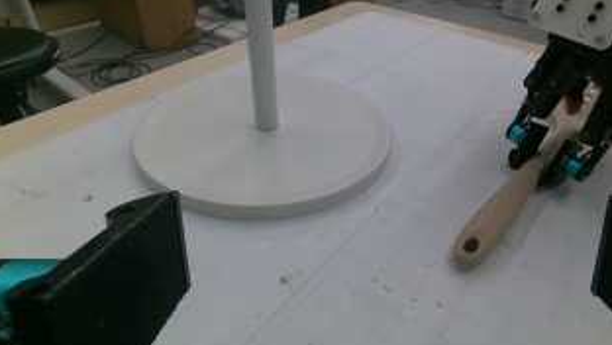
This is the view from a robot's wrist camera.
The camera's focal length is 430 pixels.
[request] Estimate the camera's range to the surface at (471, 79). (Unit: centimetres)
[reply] I'd say 48.4 centimetres.
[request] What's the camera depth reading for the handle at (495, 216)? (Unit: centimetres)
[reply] 26.9 centimetres or so.
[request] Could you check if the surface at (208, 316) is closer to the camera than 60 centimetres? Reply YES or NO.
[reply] YES
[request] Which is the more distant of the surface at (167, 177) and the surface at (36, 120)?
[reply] Looks like the surface at (36, 120).
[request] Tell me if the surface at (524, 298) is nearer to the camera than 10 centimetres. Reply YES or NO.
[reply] NO
